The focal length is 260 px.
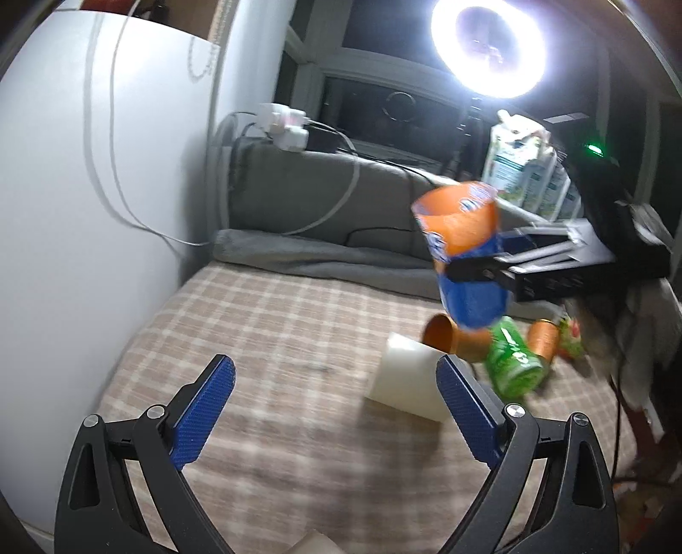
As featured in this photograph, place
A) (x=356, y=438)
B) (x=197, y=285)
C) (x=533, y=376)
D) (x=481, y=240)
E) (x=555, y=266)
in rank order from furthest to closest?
(x=197, y=285)
(x=533, y=376)
(x=356, y=438)
(x=481, y=240)
(x=555, y=266)

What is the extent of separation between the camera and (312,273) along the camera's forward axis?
429 mm

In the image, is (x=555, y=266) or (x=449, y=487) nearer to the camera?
(x=555, y=266)

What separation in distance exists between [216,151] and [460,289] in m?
0.440

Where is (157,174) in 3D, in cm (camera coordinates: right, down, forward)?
(-25.1, -15.3, 28.3)

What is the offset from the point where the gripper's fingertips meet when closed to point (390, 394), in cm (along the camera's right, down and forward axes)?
(5.1, 7.0, 9.6)

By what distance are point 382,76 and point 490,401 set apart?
1198mm

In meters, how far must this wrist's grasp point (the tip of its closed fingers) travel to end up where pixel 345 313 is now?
0.245

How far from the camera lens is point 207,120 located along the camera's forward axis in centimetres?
35.5

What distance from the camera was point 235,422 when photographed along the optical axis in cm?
20.4

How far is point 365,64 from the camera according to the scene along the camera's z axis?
32.09 inches

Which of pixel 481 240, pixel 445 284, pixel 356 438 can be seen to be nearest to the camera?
pixel 481 240

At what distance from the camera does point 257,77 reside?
17.51 inches

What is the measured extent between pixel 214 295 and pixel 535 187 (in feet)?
2.307

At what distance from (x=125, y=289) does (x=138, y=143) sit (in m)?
0.192

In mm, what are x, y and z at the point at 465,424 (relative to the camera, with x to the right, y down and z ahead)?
(46, 51, 76)

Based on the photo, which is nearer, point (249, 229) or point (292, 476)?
point (292, 476)

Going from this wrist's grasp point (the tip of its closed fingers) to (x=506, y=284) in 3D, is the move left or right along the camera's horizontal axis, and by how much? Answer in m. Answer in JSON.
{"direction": "right", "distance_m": 0.099}

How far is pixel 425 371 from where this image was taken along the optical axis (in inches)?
8.68

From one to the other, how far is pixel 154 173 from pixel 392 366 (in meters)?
0.382

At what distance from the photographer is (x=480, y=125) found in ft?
1.342

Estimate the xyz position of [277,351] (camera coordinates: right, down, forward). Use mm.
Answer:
(-68, 79, 292)

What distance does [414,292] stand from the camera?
439 mm

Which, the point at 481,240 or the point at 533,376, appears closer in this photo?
the point at 481,240

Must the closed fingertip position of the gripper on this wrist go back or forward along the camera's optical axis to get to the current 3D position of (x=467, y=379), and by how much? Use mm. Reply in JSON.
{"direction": "back", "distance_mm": 45}

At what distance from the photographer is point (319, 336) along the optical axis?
32.7cm

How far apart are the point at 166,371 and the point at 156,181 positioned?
10.04 inches
